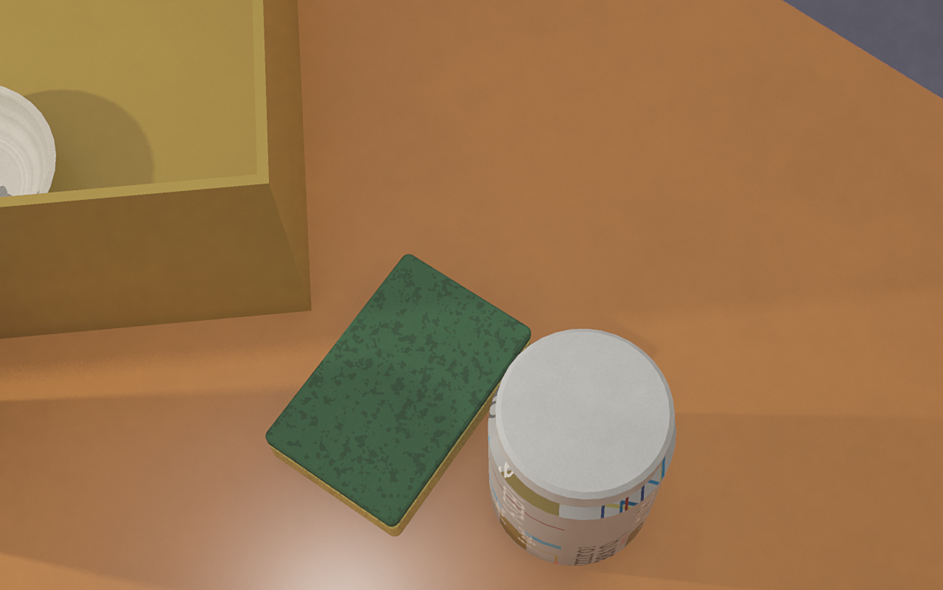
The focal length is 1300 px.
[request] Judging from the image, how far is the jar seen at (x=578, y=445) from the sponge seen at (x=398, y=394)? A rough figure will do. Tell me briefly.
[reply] 115 mm or so.
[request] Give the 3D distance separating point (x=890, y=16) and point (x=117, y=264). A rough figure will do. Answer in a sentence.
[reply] I get 1229 mm.
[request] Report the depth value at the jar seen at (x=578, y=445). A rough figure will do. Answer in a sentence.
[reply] The camera is 454 mm from the jar seen at (x=578, y=445).
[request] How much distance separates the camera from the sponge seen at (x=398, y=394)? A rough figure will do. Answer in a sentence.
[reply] The camera is 547 mm from the sponge seen at (x=398, y=394).
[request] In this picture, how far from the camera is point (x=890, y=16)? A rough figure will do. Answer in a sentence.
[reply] The camera is 1532 mm from point (x=890, y=16).
